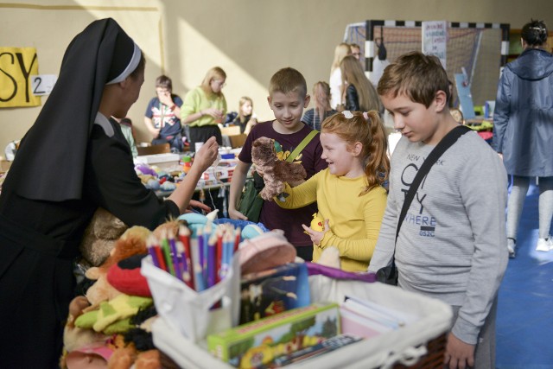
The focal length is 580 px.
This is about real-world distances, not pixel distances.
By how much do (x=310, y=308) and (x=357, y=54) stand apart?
6.62 meters

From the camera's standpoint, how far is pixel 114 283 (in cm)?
130

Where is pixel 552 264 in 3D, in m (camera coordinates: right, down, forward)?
(2.18, 0.63, 4.57)

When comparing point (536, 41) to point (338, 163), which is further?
point (536, 41)

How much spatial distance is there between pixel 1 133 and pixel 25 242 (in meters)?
6.31

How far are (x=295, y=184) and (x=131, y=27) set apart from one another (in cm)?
624

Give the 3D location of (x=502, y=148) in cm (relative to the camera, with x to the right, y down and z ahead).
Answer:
(192, -31, 490)

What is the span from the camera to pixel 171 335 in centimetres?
99

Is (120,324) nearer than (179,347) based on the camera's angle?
No

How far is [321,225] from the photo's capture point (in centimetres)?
224

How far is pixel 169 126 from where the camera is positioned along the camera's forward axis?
24.6 ft

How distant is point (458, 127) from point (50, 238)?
116 centimetres

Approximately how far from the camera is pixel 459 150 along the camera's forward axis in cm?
155

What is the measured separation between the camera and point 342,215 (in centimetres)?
215

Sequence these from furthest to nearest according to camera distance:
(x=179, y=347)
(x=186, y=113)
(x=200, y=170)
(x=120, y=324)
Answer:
(x=186, y=113), (x=200, y=170), (x=120, y=324), (x=179, y=347)

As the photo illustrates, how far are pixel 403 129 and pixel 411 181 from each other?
0.17 metres

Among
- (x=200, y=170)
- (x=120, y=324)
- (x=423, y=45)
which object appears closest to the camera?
(x=120, y=324)

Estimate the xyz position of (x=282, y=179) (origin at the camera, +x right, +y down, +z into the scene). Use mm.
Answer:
(23, -22, 2408)

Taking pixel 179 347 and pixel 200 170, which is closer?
pixel 179 347

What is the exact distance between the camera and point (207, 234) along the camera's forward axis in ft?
3.49

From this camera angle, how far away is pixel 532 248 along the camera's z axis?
16.3 feet

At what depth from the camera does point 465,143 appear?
155 centimetres

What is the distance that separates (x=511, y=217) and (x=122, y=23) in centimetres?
563
